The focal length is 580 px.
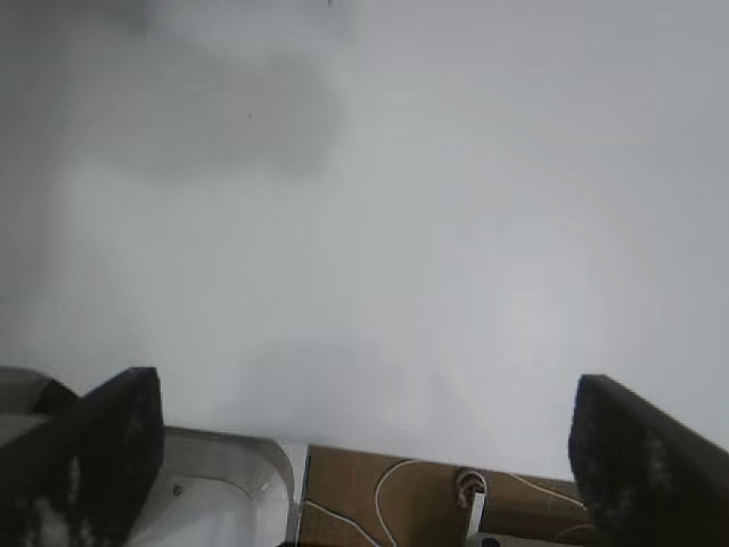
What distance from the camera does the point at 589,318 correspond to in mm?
321

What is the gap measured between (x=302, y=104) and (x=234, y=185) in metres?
0.06

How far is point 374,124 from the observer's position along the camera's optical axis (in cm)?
30.7

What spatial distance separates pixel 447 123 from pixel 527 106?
43 mm

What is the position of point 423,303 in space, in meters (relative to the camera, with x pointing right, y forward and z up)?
(0.030, 0.320, -0.024)

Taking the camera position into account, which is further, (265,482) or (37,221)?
(265,482)

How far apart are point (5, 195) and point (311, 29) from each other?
183 mm

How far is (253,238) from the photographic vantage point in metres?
0.32

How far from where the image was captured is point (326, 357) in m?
0.32

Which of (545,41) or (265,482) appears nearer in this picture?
(545,41)

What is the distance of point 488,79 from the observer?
30.3 cm

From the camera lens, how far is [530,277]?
0.32 metres

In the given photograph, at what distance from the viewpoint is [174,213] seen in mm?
313

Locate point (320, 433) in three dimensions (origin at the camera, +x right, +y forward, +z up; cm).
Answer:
(-2.7, 32.9, -9.7)

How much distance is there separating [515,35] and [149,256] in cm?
22.4

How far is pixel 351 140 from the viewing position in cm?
30.8

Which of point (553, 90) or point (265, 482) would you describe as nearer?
point (553, 90)

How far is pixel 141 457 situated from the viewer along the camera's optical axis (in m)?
0.11

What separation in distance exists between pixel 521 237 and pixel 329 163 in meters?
0.11

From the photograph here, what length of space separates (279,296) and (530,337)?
0.458 ft

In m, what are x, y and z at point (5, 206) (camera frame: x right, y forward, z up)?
(-0.192, 0.312, 0.029)
